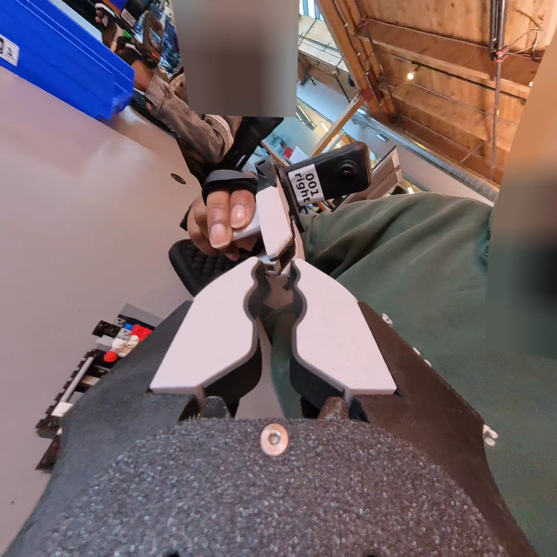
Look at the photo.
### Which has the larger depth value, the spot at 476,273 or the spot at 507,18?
spot at 507,18

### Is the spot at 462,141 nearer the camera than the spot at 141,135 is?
No.

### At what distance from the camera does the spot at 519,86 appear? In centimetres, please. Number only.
280.1

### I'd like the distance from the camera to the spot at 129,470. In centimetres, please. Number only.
4.4

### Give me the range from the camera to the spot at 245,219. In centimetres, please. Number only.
16.2

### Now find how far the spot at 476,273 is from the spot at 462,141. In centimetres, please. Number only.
588.2

